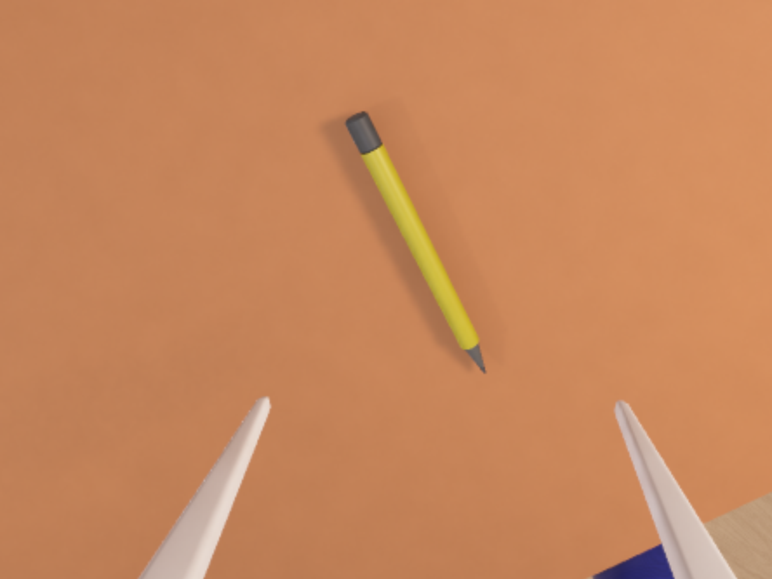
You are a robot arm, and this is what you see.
in-hand camera vertical offset from the gripper axis to the pen (cm):
1.0 up
fingertip proximity the spot at <77, 265> or the spot at <360, 273>:
spot at <360, 273>
Euclidean distance to the spot at <190, 439> from fingertips (cm):
24.7
